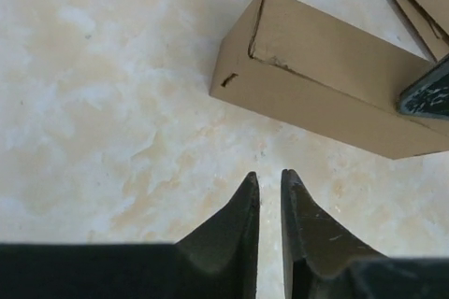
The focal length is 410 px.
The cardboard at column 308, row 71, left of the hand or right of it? right
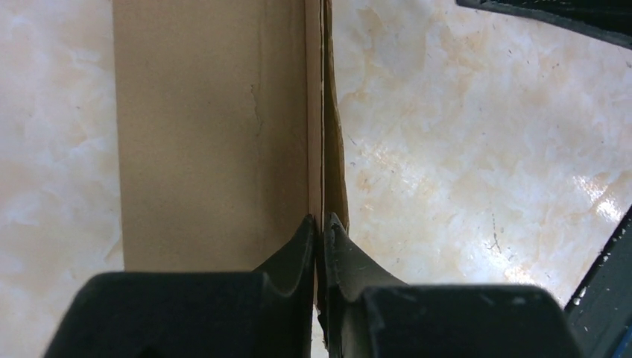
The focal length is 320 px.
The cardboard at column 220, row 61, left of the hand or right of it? left
